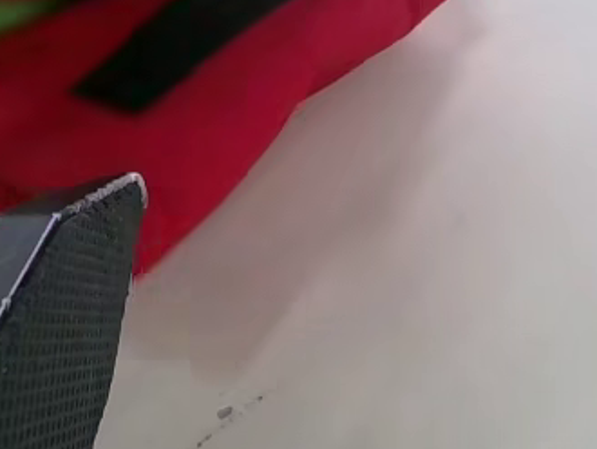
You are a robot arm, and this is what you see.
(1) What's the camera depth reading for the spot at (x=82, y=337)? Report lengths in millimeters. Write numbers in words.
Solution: eighty millimetres
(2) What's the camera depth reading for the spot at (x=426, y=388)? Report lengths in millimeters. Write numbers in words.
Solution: one hundred seventy-three millimetres
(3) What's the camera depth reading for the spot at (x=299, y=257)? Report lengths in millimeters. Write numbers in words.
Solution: one hundred ninety-four millimetres
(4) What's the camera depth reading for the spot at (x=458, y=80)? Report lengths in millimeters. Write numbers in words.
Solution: two hundred forty-two millimetres
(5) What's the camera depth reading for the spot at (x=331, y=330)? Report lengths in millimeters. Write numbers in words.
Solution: one hundred eighty-one millimetres
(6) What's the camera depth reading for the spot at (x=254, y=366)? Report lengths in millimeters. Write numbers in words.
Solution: one hundred seventy-four millimetres
